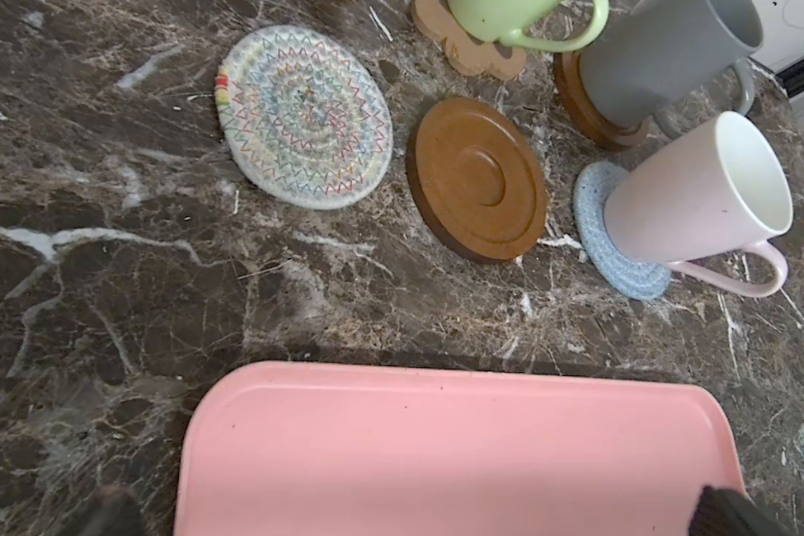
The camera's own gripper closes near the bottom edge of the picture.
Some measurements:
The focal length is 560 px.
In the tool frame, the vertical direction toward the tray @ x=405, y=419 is down.
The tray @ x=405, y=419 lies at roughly 283 mm from the camera.
